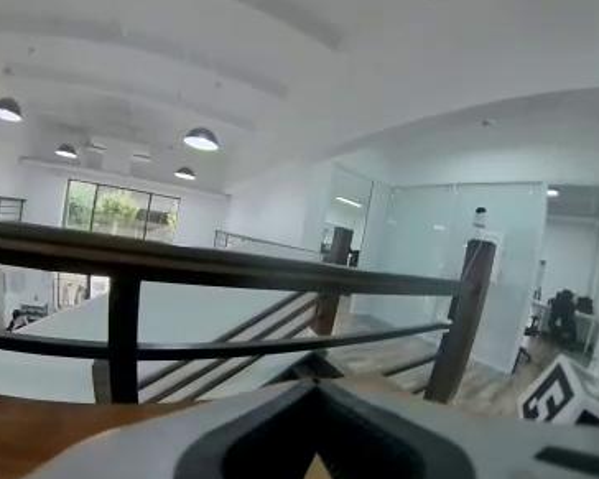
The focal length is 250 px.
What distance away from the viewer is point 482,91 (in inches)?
51.50

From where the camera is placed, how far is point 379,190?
4128 millimetres

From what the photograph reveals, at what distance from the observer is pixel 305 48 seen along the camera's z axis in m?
2.916

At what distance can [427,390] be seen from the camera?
1178 mm

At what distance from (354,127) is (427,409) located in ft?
8.801

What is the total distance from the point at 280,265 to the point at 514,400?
2783mm

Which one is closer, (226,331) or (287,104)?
(226,331)

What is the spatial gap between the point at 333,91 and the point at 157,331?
3.097 metres

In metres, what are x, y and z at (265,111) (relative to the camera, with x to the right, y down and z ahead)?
(-0.619, -2.351, 4.295)

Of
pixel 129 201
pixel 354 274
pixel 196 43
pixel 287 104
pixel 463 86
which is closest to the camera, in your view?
pixel 354 274

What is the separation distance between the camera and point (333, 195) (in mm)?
3804

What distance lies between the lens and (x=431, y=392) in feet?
3.929

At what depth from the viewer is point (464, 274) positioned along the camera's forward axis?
1339 mm

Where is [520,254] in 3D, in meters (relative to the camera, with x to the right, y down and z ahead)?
(2.713, 0.139, 2.434)

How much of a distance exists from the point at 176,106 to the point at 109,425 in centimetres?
504.7

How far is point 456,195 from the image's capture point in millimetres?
3240

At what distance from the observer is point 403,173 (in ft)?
12.871

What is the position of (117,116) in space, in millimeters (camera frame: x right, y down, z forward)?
(-3675, -2555, 4189)

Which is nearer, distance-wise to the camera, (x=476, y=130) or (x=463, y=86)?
(x=463, y=86)

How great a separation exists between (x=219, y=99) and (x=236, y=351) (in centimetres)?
456.0

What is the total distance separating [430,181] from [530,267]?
6.152ft

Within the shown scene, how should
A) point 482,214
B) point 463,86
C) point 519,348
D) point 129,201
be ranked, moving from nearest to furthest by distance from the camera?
point 482,214
point 463,86
point 519,348
point 129,201

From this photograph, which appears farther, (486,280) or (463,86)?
(463,86)
